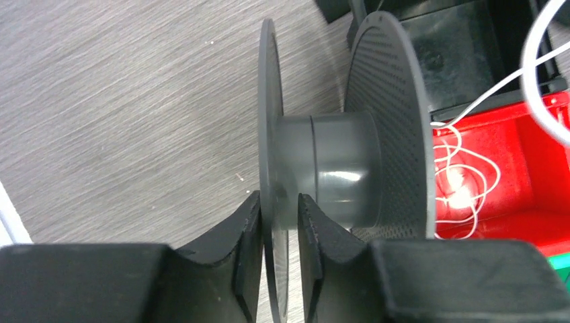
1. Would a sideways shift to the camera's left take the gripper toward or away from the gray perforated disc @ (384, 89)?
away from
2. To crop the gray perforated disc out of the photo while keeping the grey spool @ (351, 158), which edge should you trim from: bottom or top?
top
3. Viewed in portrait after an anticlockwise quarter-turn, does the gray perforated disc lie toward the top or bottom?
top
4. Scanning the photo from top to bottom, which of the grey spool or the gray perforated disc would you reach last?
the grey spool
